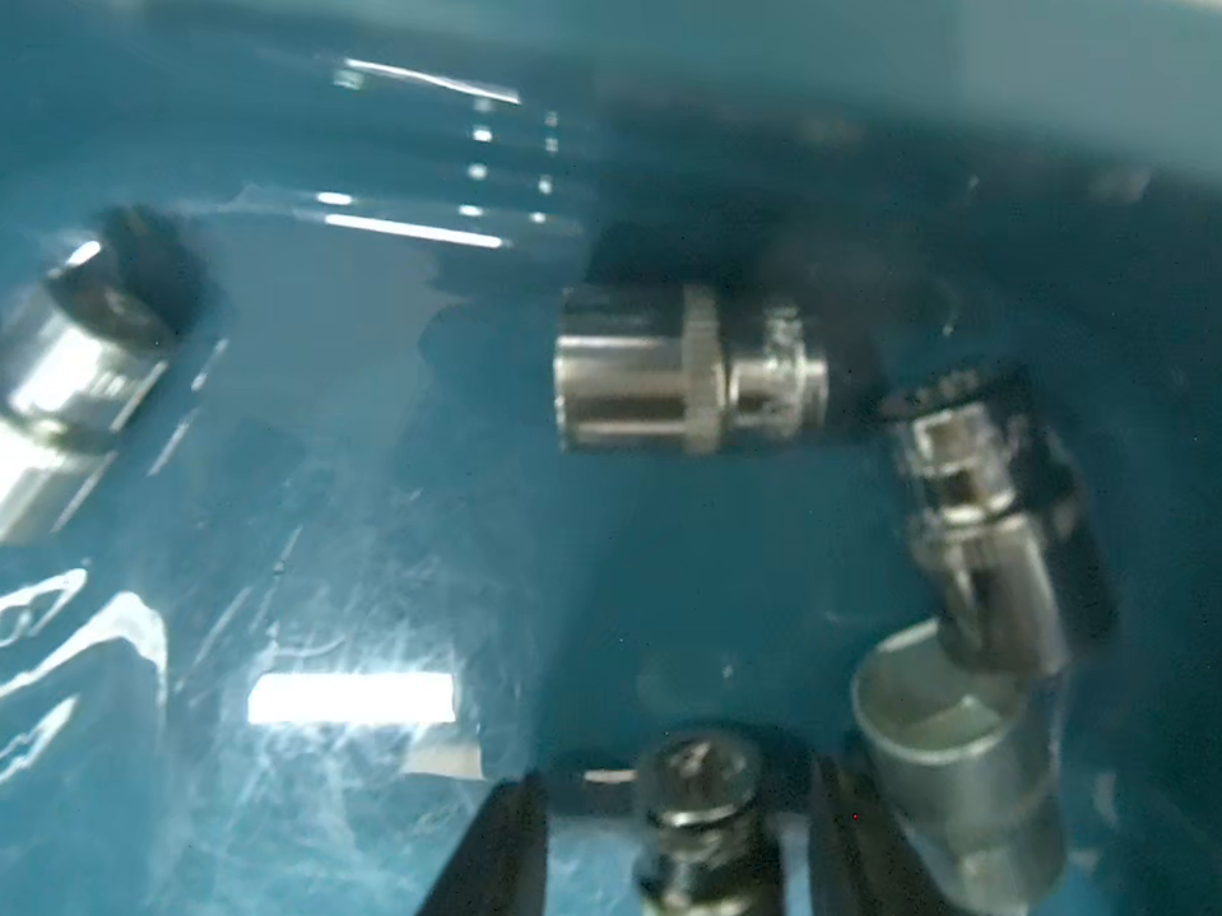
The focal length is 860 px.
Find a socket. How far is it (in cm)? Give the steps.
Position in the image: (711, 900)
Endpoints: (638, 891), (786, 884)
Size in pixels = √((786 - 638)² + (891 - 884)²) = 148 px
True size ≈ 1.6 cm
Distance from the camera = focal length × true size / size in pixels = 860 × 1.6 / 148 = 9.3 cm
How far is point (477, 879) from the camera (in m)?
0.08
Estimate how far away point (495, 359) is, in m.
0.09
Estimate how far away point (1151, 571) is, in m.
0.09
